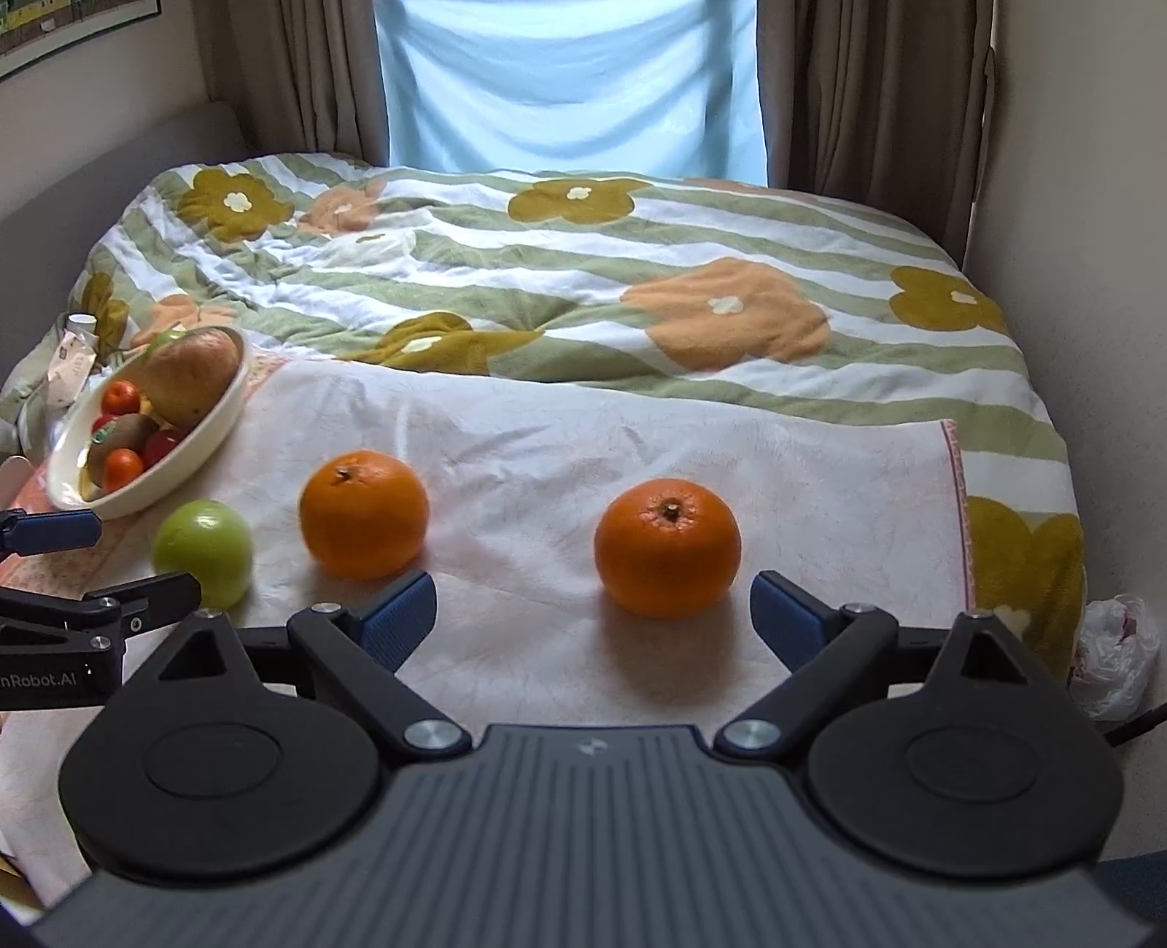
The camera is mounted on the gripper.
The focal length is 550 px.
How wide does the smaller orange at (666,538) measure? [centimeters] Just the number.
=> 5.6
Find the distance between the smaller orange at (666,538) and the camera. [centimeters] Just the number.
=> 19.3
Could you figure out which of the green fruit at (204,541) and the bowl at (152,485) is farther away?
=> bowl
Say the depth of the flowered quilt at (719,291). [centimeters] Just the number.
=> 73.2
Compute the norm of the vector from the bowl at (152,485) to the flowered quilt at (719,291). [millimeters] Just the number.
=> 702
